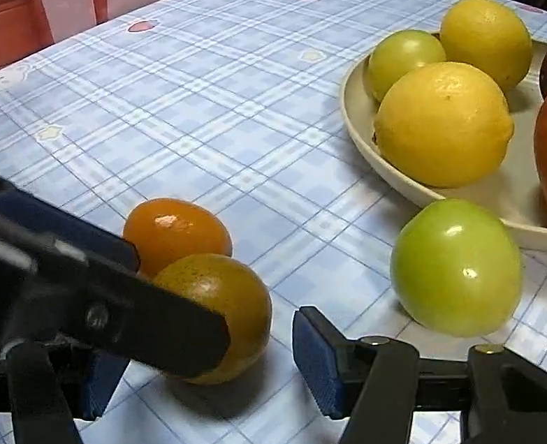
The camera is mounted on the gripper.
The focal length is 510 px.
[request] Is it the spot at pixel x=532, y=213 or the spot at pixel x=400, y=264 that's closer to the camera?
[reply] The spot at pixel x=400, y=264.
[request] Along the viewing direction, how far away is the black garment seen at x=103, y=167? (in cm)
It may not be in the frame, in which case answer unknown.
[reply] unknown
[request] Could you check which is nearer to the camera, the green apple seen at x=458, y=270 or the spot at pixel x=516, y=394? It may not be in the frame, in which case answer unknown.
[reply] The spot at pixel x=516, y=394.
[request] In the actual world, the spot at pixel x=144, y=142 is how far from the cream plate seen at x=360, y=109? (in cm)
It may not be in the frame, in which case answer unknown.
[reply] Roughly 12.2 centimeters.
